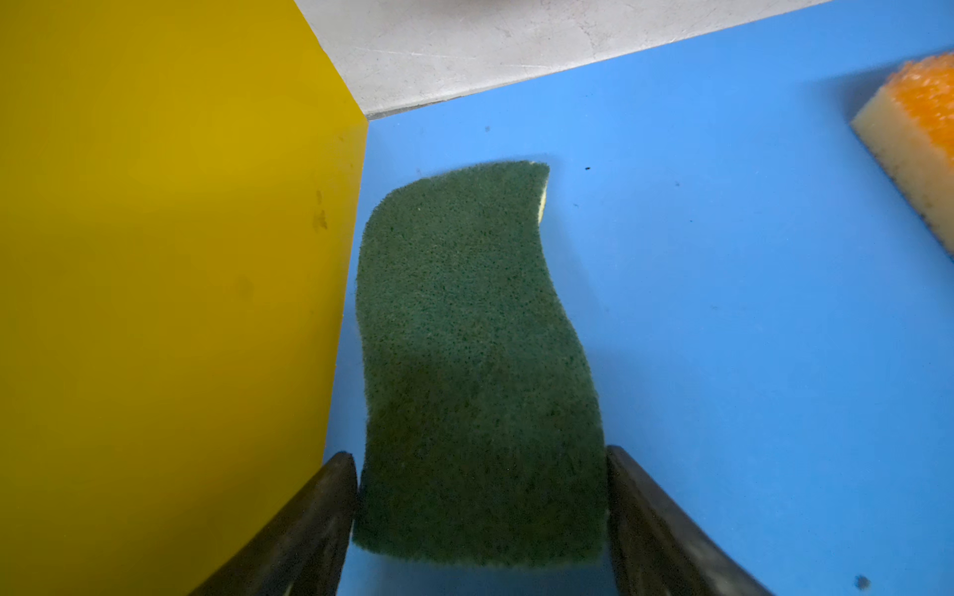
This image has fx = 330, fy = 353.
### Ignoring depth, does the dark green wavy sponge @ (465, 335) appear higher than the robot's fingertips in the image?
yes

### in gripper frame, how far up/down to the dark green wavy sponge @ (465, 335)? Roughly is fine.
3 cm up

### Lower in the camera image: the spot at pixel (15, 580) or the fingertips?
the spot at pixel (15, 580)

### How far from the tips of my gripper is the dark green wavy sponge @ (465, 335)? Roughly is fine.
~4 cm

